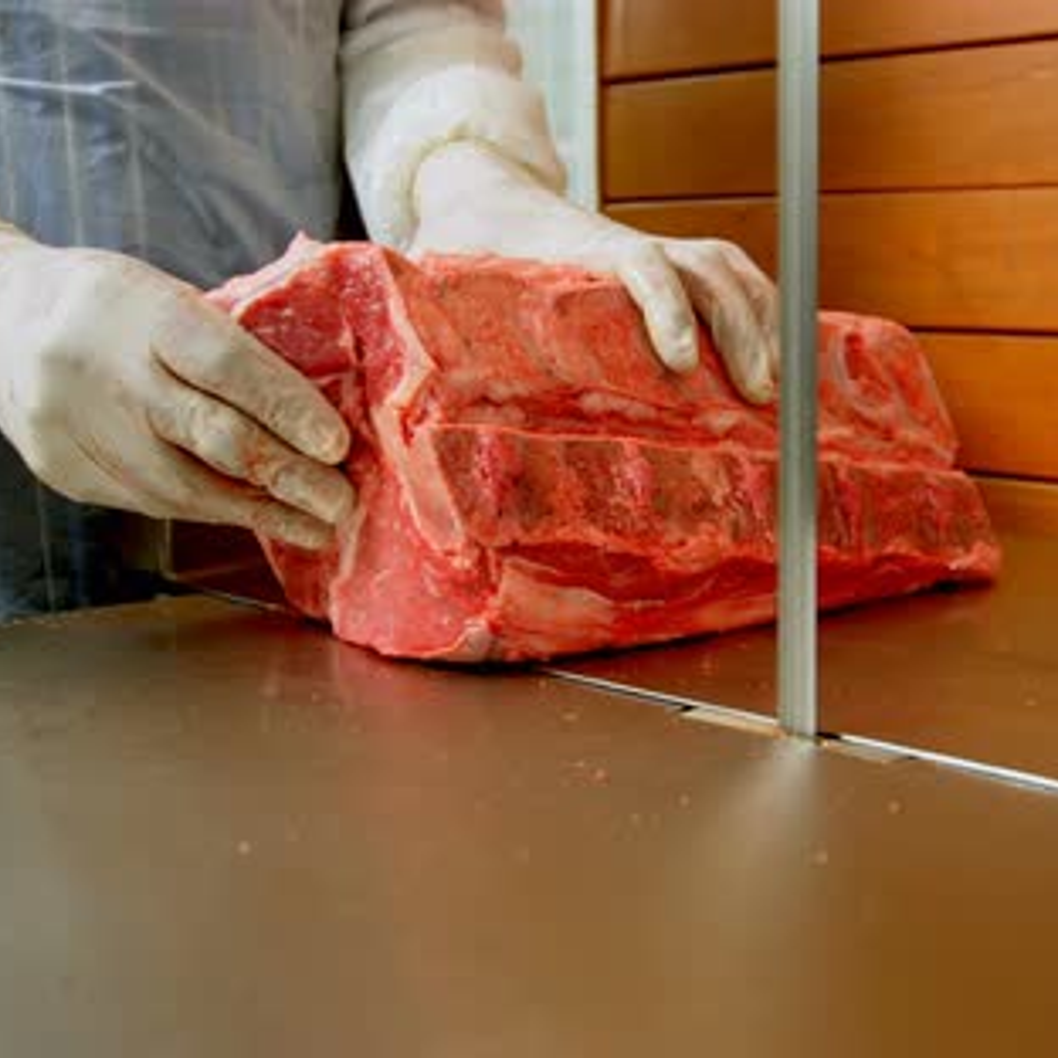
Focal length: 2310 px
The range from the camera to the red raw meat is 91.5 centimetres.
Seen from the camera, the white latex glove near column 133, row 388 lies at a depth of 88.1 centimetres.
The surface at column 249, row 5 sits 110.7 centimetres from the camera.
Measured from the camera, the surface at column 452, row 123 sits behind the surface at column 350, row 540 by 22.5 centimetres.
